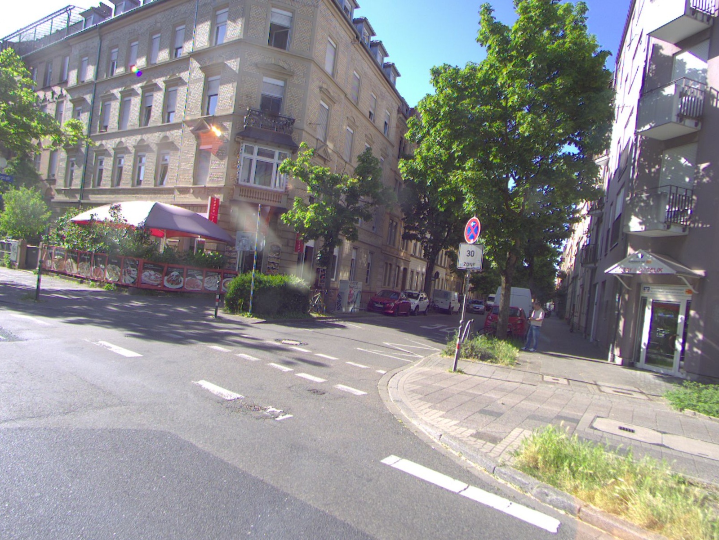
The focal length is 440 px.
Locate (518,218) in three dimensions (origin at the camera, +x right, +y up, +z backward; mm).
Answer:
(4429, 1365, -12465)

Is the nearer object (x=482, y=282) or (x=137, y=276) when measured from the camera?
(x=137, y=276)

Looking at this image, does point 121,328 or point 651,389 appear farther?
point 651,389

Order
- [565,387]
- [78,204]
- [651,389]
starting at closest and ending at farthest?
[565,387]
[651,389]
[78,204]

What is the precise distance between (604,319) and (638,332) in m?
5.07

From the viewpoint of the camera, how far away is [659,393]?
360 inches

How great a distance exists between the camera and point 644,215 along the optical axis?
12.6m

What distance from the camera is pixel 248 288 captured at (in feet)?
46.3

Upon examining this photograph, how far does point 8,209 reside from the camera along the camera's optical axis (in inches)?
969

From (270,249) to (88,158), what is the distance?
17.1 meters

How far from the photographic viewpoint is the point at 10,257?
21.6 m

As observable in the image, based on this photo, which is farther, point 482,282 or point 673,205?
point 482,282

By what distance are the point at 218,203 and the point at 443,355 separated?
15.1m

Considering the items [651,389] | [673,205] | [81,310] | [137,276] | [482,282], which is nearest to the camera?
[651,389]

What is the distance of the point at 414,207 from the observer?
99.3ft

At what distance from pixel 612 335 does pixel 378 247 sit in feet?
66.6

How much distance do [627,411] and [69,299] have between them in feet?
45.8

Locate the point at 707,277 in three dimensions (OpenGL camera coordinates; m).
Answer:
(9.13, -0.21, -11.80)

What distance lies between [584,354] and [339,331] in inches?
355

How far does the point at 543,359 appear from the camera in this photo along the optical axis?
1286 cm

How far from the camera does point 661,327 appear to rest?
53.3 feet

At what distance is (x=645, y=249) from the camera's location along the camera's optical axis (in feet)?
44.6

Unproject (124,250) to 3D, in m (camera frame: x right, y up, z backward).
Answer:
(-8.79, 0.70, -16.43)
